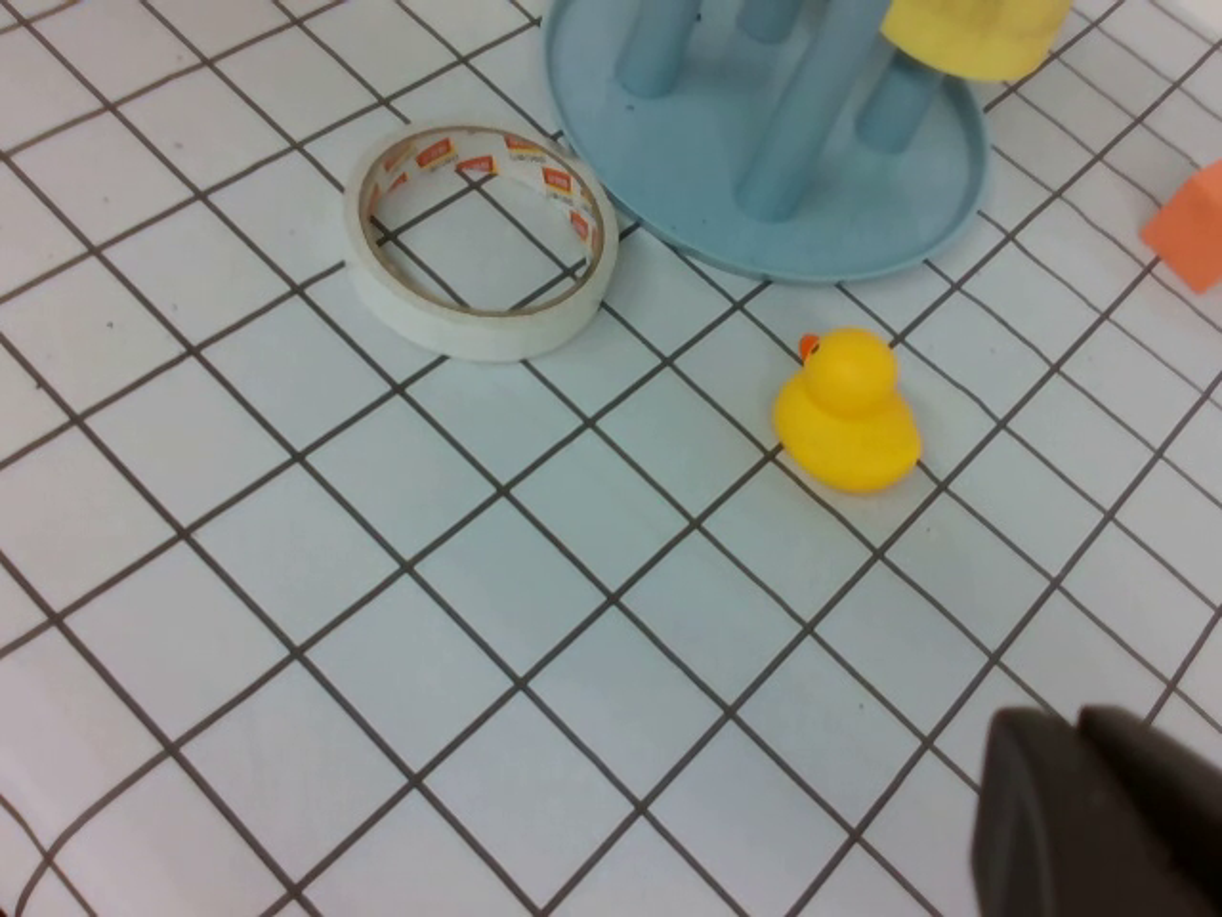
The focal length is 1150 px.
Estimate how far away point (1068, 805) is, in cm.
9.2
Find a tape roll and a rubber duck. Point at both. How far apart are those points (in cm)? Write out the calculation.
Tape roll: at (461, 333), depth ≈ 36.3 cm
Rubber duck: at (846, 425), depth ≈ 36.7 cm
Difference in the image plane ≈ 12.5 cm
Depth difference = 36.7 - 36.3 = 0.4 cm
Straight-line distance = √(difference in the image plane² + depth difference²) = √(12.5² + 0.4²) = 12.5 cm
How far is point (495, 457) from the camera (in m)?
0.358
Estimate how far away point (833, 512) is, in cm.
37.7
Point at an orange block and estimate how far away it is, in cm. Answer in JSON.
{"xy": [1186, 230], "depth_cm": 45.6}
